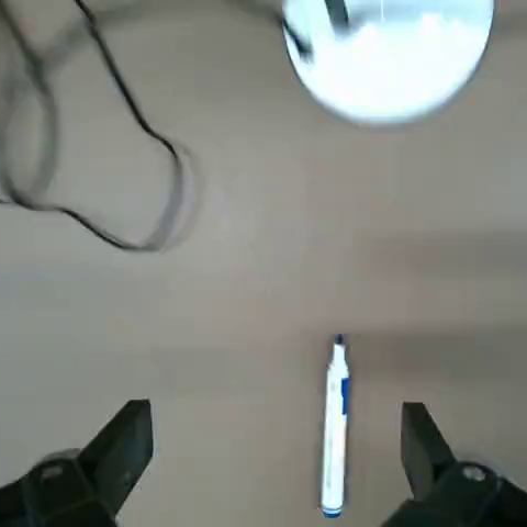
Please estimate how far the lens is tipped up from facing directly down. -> 12 degrees
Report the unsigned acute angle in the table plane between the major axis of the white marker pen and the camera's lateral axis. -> 88 degrees
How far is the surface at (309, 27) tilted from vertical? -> 87 degrees
